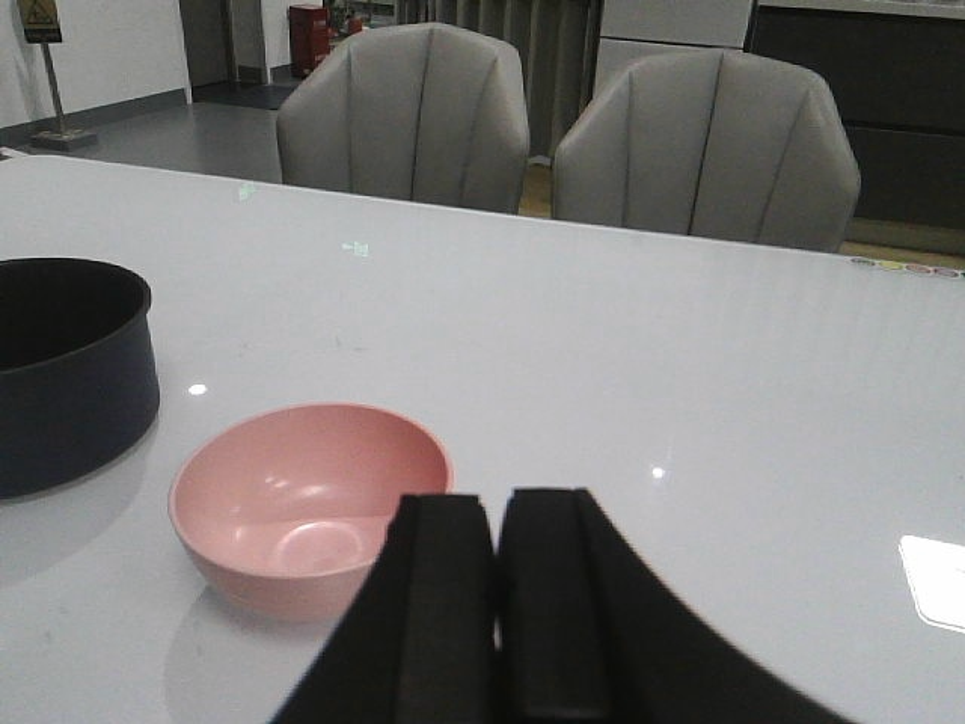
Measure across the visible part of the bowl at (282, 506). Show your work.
True size ≈ 13.1 cm
Edge pixels: (218, 590), (376, 408)
Size in the image = √((376 − 218)² + (590 − 408)²) = 241 px
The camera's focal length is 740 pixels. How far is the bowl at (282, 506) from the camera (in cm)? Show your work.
Depth = focal length × true size ÷ size in the image = 740 × 13.1 ÷ 241 = 40.2 cm
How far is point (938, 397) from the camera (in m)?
0.587
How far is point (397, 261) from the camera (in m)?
0.788
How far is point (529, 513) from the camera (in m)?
0.102
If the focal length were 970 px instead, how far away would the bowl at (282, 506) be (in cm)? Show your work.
Depth = focal length × true size ÷ size in the image = 970 × 13.1 ÷ 241 = 52.7 cm
